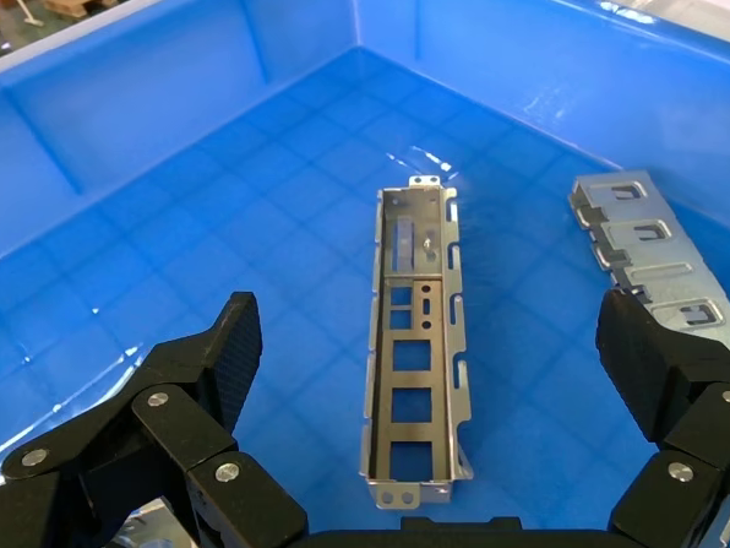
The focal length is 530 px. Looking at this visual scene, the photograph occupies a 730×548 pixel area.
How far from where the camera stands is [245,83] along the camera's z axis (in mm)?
313

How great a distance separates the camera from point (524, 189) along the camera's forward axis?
261mm

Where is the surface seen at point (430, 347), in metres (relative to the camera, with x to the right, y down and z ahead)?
(0.026, 0.029, 0.208)

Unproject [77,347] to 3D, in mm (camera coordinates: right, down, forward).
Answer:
(-122, 31, 233)

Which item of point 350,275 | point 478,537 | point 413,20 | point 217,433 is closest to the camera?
point 478,537

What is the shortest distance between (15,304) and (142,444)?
188 mm

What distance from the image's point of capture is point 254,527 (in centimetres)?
7.5

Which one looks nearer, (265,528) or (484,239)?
(265,528)

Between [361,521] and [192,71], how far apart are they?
0.24 m

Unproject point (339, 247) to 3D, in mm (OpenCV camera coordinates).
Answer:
(-11, -13, 252)

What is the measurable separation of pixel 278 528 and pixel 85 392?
176 millimetres

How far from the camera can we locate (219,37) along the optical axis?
11.35 inches

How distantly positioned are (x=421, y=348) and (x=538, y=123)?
15.1 cm

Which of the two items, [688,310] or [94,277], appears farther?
[94,277]

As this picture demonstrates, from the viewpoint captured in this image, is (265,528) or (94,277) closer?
(265,528)

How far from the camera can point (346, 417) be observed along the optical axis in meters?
0.20

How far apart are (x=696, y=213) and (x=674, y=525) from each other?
21.3 cm

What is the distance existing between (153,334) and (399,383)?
0.11m

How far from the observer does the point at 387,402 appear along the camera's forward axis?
198mm

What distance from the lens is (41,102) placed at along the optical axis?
0.25 m

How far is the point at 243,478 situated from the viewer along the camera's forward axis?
8.5 cm

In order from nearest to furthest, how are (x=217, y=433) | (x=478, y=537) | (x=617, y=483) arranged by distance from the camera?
(x=478, y=537), (x=217, y=433), (x=617, y=483)

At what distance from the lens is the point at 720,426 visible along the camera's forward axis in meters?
0.09
